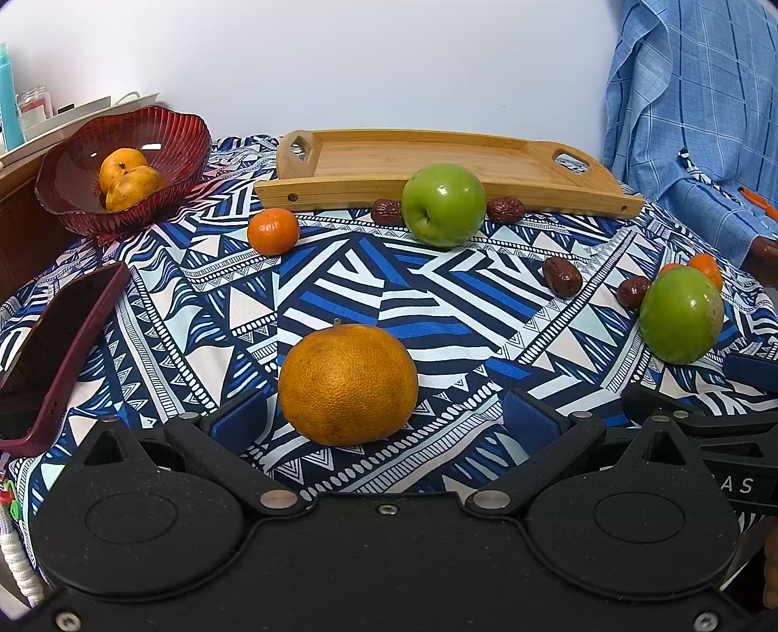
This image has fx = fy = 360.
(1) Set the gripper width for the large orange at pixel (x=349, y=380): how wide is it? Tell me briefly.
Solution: Looks like 4.7cm.
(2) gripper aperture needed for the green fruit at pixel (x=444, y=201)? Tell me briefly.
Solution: My estimate is 5.5cm.
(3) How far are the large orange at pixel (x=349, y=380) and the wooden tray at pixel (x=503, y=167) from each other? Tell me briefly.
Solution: My estimate is 36.5cm.
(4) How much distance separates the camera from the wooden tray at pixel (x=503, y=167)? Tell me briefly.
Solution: Around 38.6cm.
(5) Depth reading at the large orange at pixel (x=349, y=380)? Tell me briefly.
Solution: Its depth is about 10.8cm.
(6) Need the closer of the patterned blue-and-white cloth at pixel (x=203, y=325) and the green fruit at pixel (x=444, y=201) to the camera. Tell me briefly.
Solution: Should be the patterned blue-and-white cloth.
